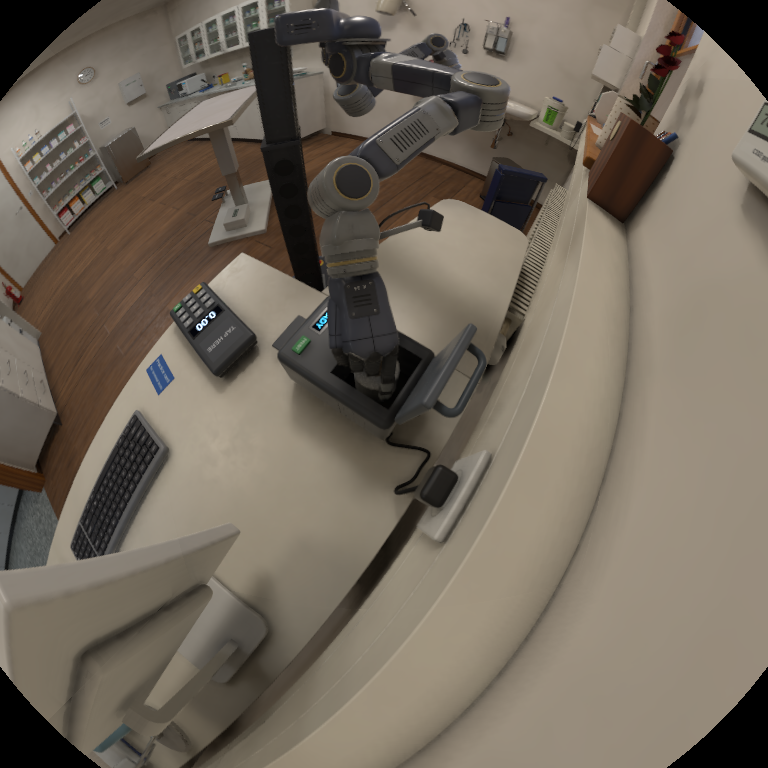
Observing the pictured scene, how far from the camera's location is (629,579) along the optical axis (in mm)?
87

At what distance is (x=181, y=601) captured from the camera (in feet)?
0.600

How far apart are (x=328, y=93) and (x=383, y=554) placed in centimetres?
408.0

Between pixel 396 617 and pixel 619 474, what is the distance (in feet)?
0.627

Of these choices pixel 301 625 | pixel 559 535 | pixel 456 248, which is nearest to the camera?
pixel 559 535

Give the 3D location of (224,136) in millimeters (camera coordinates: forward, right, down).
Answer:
(1220, -1087, -1687)

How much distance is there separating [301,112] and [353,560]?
3.769m

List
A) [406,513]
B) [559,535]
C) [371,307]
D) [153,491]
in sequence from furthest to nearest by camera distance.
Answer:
[406,513] → [153,491] → [371,307] → [559,535]

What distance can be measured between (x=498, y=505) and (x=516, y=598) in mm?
67

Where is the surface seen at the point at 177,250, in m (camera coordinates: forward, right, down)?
(1.764, -1.706, -1.103)

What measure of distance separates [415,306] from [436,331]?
0.070m

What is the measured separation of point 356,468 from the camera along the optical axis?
450mm

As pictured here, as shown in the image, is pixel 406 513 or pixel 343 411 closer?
pixel 343 411

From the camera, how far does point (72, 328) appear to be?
4.837 feet

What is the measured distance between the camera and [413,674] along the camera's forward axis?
0.370 ft

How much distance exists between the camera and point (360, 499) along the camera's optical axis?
432 mm

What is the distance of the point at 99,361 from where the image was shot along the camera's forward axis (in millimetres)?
1385

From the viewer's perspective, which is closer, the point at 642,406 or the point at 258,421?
the point at 642,406

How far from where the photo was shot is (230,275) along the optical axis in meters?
0.583

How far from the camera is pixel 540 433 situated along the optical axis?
17.4 centimetres

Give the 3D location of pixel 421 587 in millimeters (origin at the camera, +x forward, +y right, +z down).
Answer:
(168, 27, 145)

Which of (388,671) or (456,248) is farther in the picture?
(456,248)

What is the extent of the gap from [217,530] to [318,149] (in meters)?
3.542
